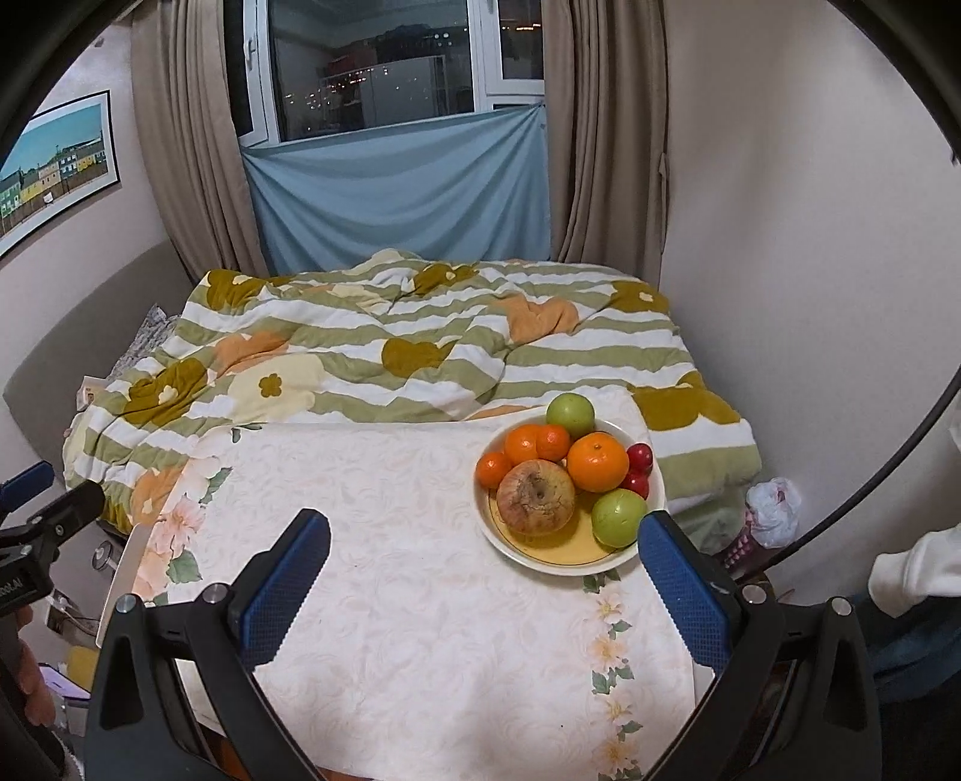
the bruised apple at pixel [535, 494] how wide
(Unit: centimetres) Tell me briefly.
Roughly 7.1 centimetres.

Please tell me whether the bruised apple at pixel [535, 494] or the green-striped flowered blanket at pixel [465, 359] is farther from the camera. Answer in a sentence.
It would be the green-striped flowered blanket.

distance the red fruit at pixel [638, 454] and the bruised apple at pixel [535, 494]
(Unit: centimetres) Answer in a sentence.
I get 12.4 centimetres.

